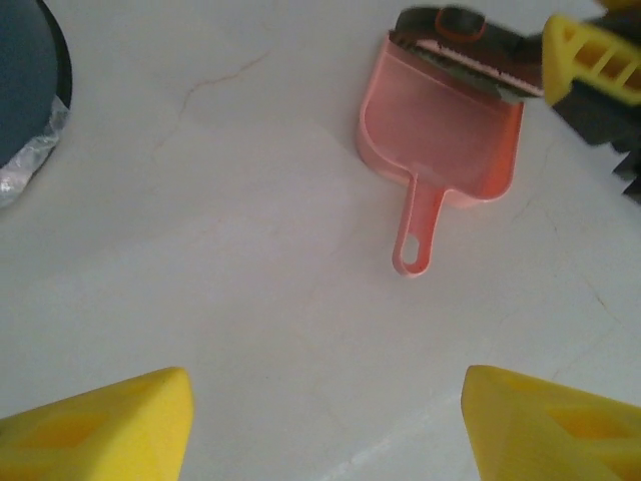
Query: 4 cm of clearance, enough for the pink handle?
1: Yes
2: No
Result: 1
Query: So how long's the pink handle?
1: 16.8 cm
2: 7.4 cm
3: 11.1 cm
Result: 2
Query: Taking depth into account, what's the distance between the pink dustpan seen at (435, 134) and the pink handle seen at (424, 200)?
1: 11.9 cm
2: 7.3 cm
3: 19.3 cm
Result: 2
